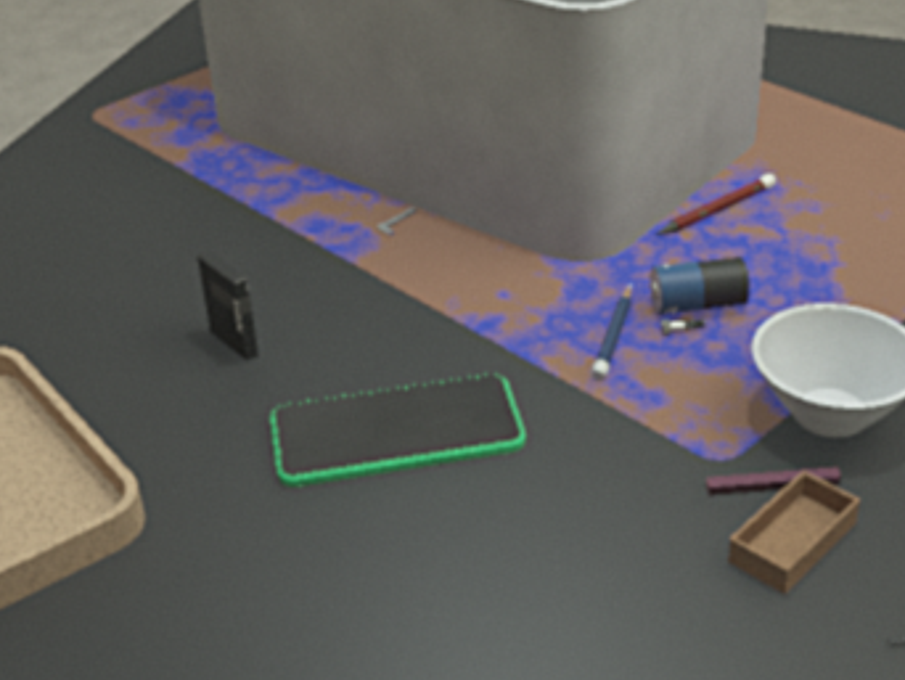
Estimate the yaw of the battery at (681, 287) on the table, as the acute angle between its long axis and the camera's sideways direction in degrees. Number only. 8
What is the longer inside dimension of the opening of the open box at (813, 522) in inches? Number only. 2.7
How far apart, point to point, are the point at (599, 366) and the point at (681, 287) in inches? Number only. 3.4
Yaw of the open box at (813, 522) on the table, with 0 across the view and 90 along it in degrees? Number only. 45
